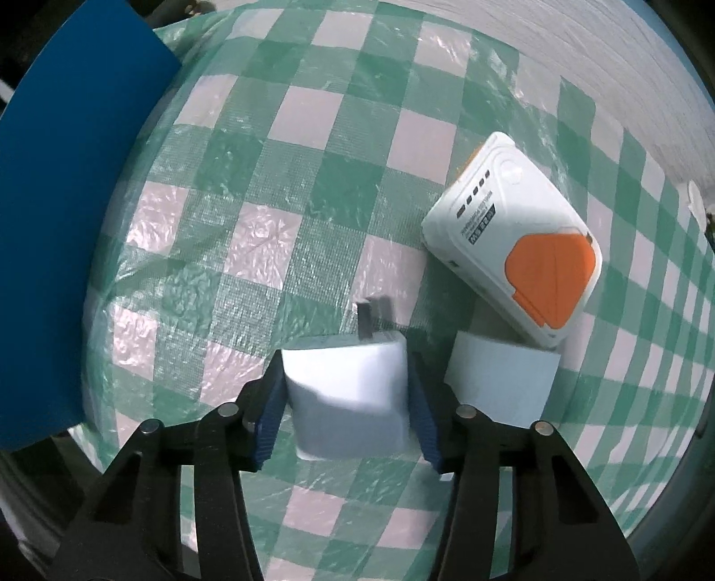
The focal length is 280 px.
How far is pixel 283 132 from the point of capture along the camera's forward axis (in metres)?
0.117

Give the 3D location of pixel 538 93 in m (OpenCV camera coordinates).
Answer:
(0.111, -0.114, 0.098)

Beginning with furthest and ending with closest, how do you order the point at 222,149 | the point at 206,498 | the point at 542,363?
the point at 222,149 > the point at 542,363 > the point at 206,498

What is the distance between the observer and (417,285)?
0.121m

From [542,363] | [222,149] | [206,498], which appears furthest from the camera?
[222,149]

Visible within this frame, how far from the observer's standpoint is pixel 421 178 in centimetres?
11.8

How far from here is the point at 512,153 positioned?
9.0 cm

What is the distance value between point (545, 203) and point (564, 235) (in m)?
0.017

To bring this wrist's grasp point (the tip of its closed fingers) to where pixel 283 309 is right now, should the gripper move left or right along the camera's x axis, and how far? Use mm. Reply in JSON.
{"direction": "left", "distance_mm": 29}

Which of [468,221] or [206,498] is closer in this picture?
[206,498]

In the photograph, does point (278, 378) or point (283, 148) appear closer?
point (278, 378)

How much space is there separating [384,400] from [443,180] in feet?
0.329

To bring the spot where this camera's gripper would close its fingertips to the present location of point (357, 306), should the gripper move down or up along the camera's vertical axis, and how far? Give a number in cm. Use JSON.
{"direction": "up", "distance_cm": 2.9}

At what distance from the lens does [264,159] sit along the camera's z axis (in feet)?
0.385

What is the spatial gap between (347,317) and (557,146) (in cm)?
15.2

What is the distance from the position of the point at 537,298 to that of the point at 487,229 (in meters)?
0.037

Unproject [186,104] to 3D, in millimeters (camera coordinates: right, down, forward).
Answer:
(-91, -105, 111)

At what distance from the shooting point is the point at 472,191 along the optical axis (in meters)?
0.093

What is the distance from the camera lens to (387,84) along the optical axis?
11.3 cm

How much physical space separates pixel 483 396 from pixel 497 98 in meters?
0.150

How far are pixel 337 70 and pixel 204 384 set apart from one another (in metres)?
0.178

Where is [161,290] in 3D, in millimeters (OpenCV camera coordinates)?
(-93, 0, 116)

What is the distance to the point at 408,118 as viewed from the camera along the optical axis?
0.115 meters

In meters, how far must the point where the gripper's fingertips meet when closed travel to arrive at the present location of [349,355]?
0.035

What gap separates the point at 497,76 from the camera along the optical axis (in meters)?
0.102

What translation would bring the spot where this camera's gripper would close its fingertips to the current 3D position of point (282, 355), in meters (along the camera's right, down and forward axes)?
(-0.027, -0.010, -0.020)
